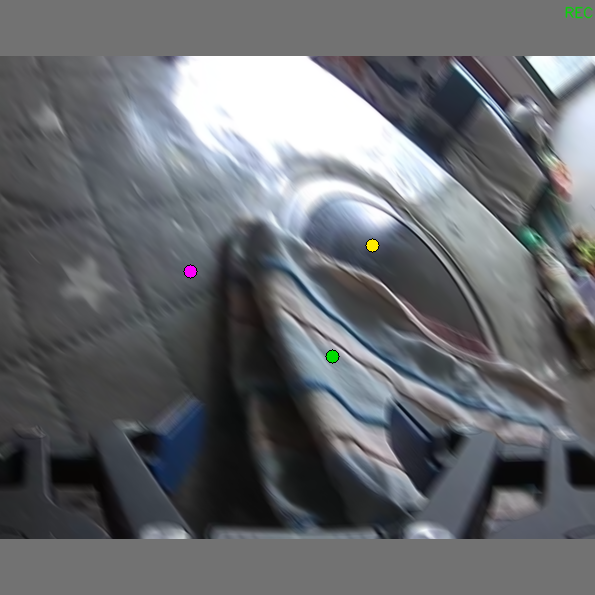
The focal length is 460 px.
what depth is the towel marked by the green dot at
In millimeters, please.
In camera coordinates, the towel marked by the green dot has a depth of 208 millimetres.

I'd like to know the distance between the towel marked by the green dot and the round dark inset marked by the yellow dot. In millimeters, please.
In the real scene, the towel marked by the green dot and the round dark inset marked by the yellow dot are separated by 164 millimetres, point to point.

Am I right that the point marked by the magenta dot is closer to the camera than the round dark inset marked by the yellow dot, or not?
yep

